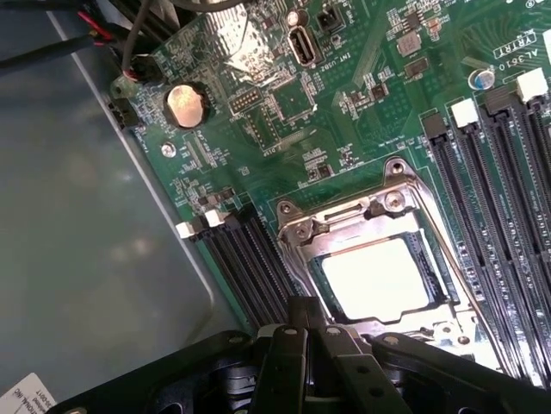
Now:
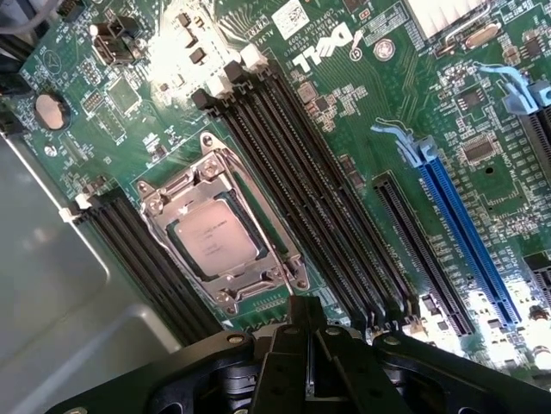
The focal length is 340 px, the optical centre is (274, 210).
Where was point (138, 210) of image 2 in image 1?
[269, 232]
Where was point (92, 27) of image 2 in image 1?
[292, 14]
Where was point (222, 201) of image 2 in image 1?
[400, 241]
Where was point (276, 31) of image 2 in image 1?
[543, 52]
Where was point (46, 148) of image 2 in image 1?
[163, 147]
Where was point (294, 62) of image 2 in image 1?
out of view
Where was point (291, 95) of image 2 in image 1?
[542, 133]
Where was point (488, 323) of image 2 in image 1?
out of view
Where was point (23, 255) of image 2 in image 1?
[137, 277]
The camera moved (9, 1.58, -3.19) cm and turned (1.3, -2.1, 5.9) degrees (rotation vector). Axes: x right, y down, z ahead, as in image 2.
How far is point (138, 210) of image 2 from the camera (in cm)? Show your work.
Match in image 1: (269, 232)
Lens distortion: small
With the camera's turn undone = (269, 232) rotated by (-1.3, 2.1, -5.9) degrees = (284, 240)
Shift in x = 284 - 138 = 146 px
Pixels from centre = 284 - 274 = 10 px
Depth = (focal length × move right - pixels from centre × move ahead) / shift = (340 × 9 - 10 × (-3.19)) / 146 = (3060 - (-31.9)) / 146 = 3091.9 / 146 = 21.2 cm
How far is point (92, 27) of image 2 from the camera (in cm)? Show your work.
Match in image 1: (292, 14)
Lens distortion: small
With the camera's turn undone = (292, 14) rotated by (-1.3, 2.1, -5.9) degrees = (285, 22)
Shift in x = 285 - 92 = 193 px
Pixels from centre = 285 - 274 = 11 px
Depth = (focal length × move right - pixels from centre × move ahead) / shift = (340 × 9 - 11 × (-3.19)) / 193 = (3060 - (-35.09)) / 193 = 3095.09 / 193 = 16.0 cm
